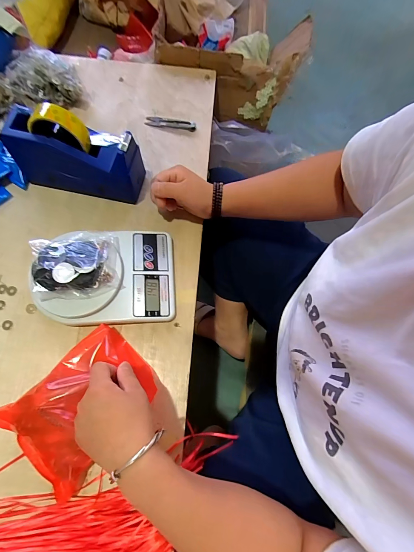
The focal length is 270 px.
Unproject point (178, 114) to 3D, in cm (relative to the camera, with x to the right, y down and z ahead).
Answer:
(-6.3, -31.8, 58.7)

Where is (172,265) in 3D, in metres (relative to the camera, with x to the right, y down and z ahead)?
(-0.057, -0.013, 0.438)

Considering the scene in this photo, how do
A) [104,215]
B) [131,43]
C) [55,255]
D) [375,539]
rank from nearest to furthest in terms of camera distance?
[375,539]
[55,255]
[104,215]
[131,43]

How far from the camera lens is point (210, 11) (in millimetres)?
978

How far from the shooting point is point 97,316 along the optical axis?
15.06 inches

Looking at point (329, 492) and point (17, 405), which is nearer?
point (329, 492)

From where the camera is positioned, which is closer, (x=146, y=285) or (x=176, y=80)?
(x=146, y=285)

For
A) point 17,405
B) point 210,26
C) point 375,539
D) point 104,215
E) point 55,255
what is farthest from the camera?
point 210,26

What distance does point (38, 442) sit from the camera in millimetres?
290

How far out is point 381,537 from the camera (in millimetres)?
181

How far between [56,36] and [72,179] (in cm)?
85.9

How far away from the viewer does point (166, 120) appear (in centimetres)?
57.0

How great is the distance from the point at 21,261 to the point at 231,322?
17.86 inches

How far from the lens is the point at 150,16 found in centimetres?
94.3

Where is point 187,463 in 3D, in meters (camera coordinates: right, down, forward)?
(-0.028, 0.256, 0.338)

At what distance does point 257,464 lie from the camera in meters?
0.35

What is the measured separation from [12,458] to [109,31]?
1371 mm

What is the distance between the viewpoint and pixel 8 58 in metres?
0.57

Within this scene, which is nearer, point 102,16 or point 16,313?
point 16,313

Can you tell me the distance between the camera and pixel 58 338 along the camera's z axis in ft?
1.28

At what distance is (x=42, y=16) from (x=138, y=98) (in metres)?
0.68

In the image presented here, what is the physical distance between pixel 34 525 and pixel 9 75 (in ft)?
2.34

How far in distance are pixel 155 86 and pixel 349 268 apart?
21.87 inches
